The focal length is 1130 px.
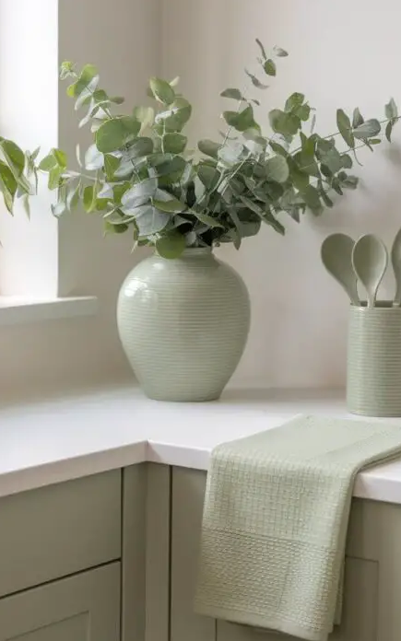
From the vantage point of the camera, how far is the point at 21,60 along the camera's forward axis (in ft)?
6.67

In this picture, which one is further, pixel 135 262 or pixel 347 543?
pixel 135 262

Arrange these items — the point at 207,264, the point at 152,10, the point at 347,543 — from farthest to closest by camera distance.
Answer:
the point at 152,10 > the point at 207,264 > the point at 347,543

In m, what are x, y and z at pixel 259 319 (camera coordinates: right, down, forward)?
(0.11, 0.00, 2.14)

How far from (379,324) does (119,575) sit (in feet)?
1.83

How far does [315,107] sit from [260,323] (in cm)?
42

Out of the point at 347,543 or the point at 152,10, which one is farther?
the point at 152,10

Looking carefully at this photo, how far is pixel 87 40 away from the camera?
2.05m

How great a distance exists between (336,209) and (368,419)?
17.3 inches

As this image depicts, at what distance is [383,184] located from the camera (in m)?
1.98

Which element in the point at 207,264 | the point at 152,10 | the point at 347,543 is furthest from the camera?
the point at 152,10

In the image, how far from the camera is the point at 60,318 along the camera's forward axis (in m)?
2.07

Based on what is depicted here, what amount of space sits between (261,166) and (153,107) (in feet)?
1.53

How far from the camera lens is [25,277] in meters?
2.07

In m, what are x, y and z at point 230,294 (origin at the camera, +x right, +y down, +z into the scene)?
(0.05, -0.04, 1.85)

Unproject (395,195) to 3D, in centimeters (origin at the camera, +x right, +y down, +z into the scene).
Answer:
(34, -22, 197)

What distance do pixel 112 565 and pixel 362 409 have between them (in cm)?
48

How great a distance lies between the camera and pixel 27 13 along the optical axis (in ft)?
6.64

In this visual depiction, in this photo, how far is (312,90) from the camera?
6.67 ft

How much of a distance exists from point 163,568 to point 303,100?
2.76 ft

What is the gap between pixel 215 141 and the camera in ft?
7.10

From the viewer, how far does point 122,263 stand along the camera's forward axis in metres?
2.17

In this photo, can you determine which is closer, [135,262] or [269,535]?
[269,535]
